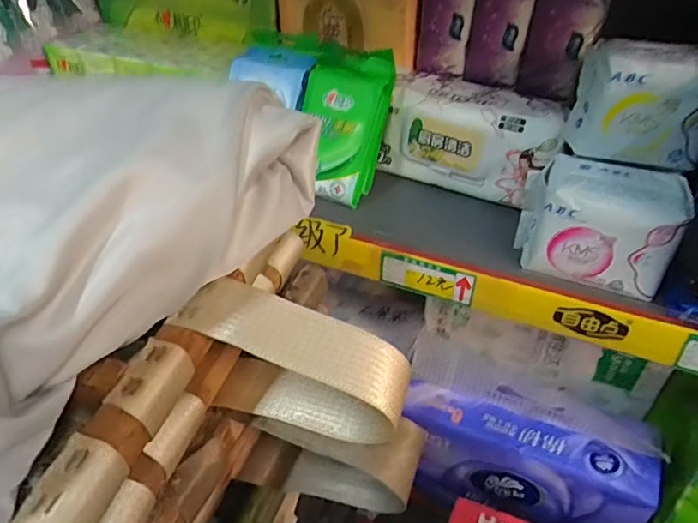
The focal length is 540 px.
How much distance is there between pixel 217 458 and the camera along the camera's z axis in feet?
1.187

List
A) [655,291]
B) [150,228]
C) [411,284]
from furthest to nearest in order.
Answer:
[411,284] → [655,291] → [150,228]

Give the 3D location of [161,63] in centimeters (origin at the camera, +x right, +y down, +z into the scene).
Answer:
(-21.0, -22.2, 60.7)

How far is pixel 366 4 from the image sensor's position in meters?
0.571

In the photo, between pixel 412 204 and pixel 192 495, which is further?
pixel 412 204

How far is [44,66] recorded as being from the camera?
0.665 metres

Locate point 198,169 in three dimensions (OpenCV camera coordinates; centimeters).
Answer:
(-8.1, -5.0, 29.3)

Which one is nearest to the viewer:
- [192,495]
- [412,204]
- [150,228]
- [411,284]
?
[150,228]

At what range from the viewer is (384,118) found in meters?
0.554

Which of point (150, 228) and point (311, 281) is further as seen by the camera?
point (311, 281)

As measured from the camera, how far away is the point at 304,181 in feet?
1.216

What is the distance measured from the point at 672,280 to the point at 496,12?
0.982 feet

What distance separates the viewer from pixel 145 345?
316 mm

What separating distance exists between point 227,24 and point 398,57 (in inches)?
8.59

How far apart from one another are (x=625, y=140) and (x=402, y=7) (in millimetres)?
264

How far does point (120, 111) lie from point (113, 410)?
0.172 m

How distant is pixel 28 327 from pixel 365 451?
20.8 centimetres

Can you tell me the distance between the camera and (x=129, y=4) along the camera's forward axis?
695 millimetres

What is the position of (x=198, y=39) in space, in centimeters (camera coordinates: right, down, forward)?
(-18.9, -27.9, 68.0)

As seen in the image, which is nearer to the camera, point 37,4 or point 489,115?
point 489,115

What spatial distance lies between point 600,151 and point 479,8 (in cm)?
19.5

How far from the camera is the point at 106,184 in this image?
0.269 meters

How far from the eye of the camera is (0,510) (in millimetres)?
238
